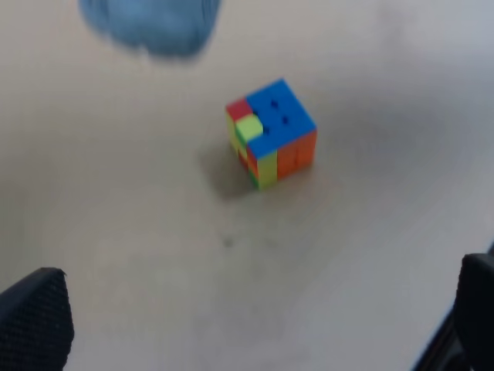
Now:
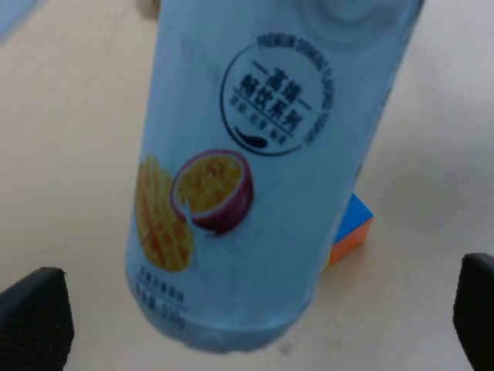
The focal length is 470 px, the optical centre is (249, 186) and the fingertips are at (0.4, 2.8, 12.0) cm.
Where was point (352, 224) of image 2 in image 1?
[296, 131]
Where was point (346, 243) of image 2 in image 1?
[292, 155]
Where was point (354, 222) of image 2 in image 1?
[298, 130]
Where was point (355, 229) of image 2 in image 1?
[300, 139]
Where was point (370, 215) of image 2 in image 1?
[313, 126]
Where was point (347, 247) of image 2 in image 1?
[294, 162]
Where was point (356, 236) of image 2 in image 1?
[301, 151]
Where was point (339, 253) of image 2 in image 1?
[286, 166]
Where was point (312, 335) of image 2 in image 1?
[252, 233]
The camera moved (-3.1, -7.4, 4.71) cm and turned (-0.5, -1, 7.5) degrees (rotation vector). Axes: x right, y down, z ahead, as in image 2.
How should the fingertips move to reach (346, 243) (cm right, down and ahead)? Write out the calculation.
Match in image 1: (292, 155)
Lens distortion: small
Corrected for the turn = (292, 155) rotated by (0.5, 1, -7.5) degrees = (296, 145)
Disparity in y = 145 - 243 = -98 px
Pixels from centre = 145 - 186 = -41 px
Depth = (focal length * move down - pixels from centre * move ahead) / disparity = (470 * (-7.4) - (-41) * 4.71) / (-98) = (-3478 - (-193.11)) / (-98) = -3284.89 / (-98) = 33.5 cm
Right of the camera = (x - centre x) * depth / focal length = (346 - 249) * 33.5 / 470 = 6.9 cm
Down from the camera = (y - centre y) * depth / focal length = (243 - 186) * 33.5 / 470 = 4.1 cm
Offset = (right, down, depth) - fingertips = (6.9, 4.1, 33.5) - (0.4, 2.8, 12.0) = (6.5, 1.3, 21.5) cm
Between the fingers? no
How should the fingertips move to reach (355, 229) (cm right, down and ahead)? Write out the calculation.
Match in image 1: (300, 139)
Lens distortion: small
Corrected for the turn = (300, 139) rotated by (0.5, 1, -7.5) degrees = (301, 128)
Disparity in y = 128 - 229 = -101 px
Pixels from centre = 128 - 186 = -58 px
Depth = (focal length * move down - pixels from centre * move ahead) / disparity = (470 * (-7.4) - (-58) * 4.71) / (-101) = (-3478 - (-273.18)) / (-101) = -3204.82 / (-101) = 31.7 cm
Right of the camera = (x - centre x) * depth / focal length = (355 - 249) * 31.7 / 470 = 7.1 cm
Down from the camera = (y - centre y) * depth / focal length = (229 - 186) * 31.7 / 470 = 2.9 cm
Offset = (right, down, depth) - fingertips = (7.1, 2.9, 31.7) - (0.4, 2.8, 12.0) = (6.7, 0.1, 19.7) cm
Between the fingers? no
